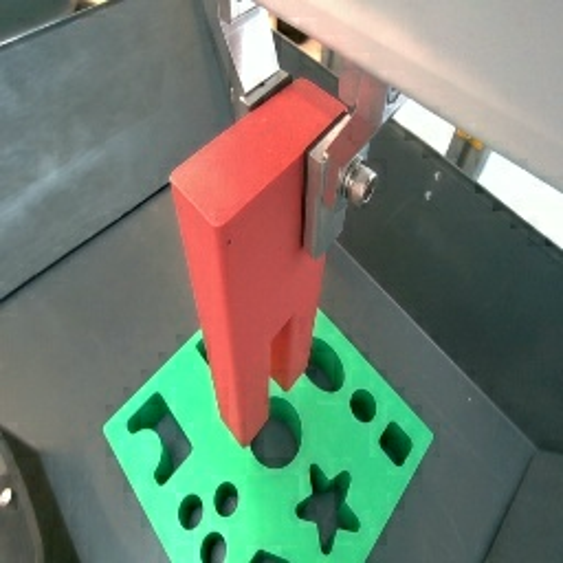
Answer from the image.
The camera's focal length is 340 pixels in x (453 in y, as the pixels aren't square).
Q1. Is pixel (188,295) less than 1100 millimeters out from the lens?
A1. yep

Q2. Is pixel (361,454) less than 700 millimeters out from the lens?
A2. yep

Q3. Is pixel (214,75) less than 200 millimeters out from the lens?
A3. nope

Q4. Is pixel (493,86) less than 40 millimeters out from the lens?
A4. nope

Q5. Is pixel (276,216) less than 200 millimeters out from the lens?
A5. yep

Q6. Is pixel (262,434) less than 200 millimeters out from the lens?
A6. nope

